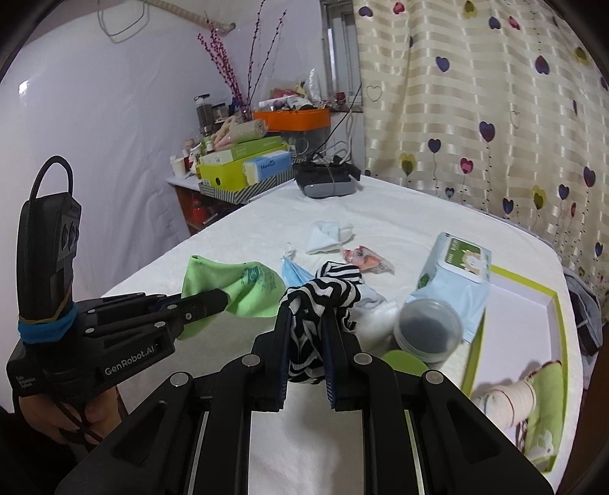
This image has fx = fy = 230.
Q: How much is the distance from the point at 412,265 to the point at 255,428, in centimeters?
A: 31.0 centimeters.
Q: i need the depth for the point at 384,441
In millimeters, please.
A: 42 millimeters.
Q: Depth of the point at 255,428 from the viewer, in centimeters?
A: 17.5 centimeters.
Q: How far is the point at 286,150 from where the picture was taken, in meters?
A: 0.718 meters.
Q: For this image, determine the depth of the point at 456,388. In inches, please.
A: 2.2 inches.
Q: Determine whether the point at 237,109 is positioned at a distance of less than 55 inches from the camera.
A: Yes.
